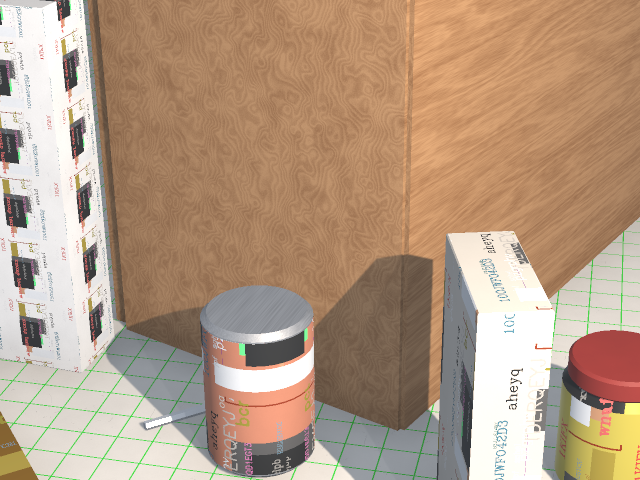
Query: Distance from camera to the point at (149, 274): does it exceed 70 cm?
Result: Yes.
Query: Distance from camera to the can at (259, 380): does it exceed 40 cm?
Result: Yes.
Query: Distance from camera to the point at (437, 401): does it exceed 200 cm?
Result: No.
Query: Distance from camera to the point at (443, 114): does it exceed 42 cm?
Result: Yes.
